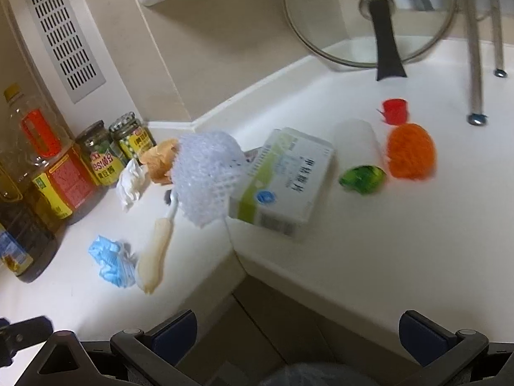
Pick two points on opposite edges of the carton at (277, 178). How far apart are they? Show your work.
Real size ~ 6.8 cm
Opposite edges: (251, 168), (318, 195)
Size in the image = sqrt((318 - 251)**2 + (195 - 168)**2) = 72 px
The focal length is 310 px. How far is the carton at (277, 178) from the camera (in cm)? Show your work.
Depth = focal length * real size / size in the image = 310 * 6.8 / 72 = 29.3 cm
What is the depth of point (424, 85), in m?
0.465
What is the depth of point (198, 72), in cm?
41.9
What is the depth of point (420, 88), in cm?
46.0
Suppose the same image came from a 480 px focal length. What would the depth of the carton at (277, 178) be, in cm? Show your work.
Depth = focal length * real size / size in the image = 480 * 6.8 / 72 = 45.3 cm
